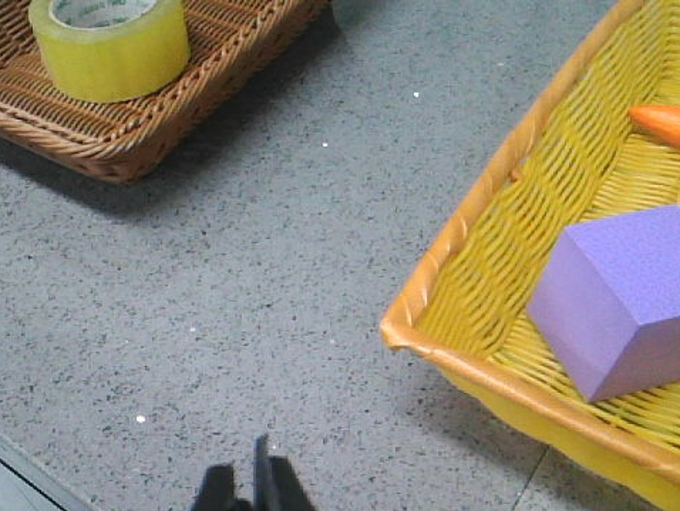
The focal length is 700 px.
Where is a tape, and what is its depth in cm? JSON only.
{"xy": [110, 50], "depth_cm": 48.5}
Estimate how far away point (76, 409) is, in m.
0.379
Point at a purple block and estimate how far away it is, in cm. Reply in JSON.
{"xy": [613, 305], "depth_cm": 29.8}
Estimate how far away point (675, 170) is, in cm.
43.2
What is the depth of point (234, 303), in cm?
41.4
